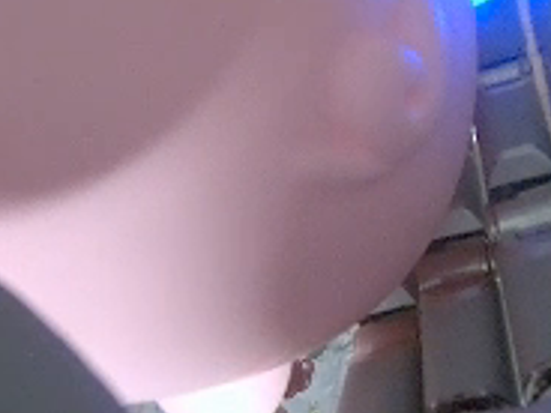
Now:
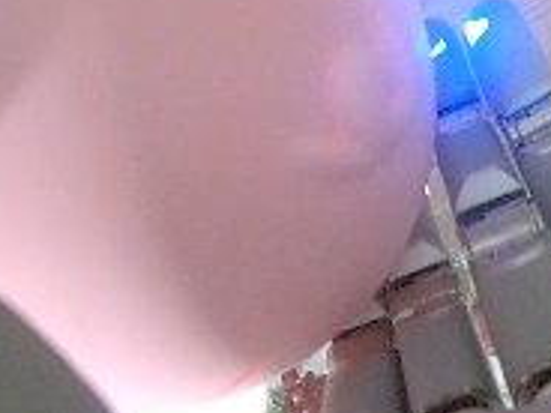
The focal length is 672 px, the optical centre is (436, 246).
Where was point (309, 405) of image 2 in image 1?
hidden
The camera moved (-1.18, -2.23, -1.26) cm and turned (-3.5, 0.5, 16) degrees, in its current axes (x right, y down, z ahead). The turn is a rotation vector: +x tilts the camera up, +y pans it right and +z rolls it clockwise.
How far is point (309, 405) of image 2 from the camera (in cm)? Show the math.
In image 1: hidden, so can't triangulate
Estimated depth ≈ 74.3 cm
